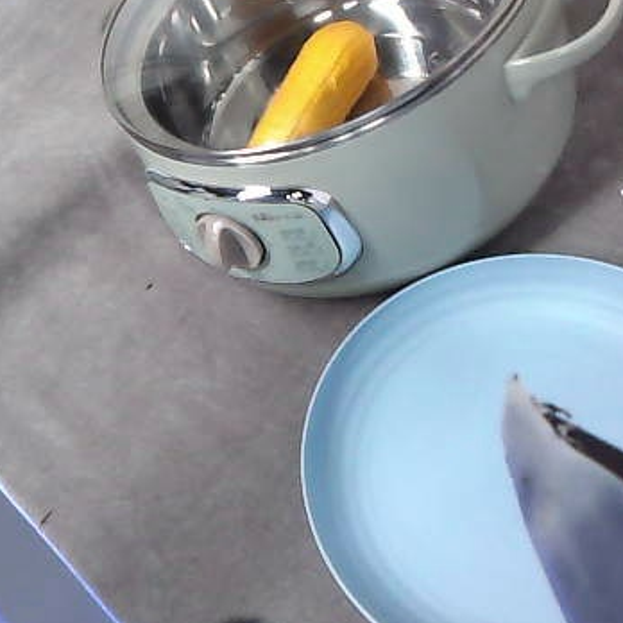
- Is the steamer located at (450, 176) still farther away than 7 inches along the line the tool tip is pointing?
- Yep.
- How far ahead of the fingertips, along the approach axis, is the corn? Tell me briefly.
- That'd be 13.7 inches.
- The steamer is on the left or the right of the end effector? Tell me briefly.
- Right for the steamer.
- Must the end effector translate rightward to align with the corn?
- Yep.
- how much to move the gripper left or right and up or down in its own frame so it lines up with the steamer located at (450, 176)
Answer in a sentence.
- Move the gripper 4.1 inches to the right and 1.1 inches down.
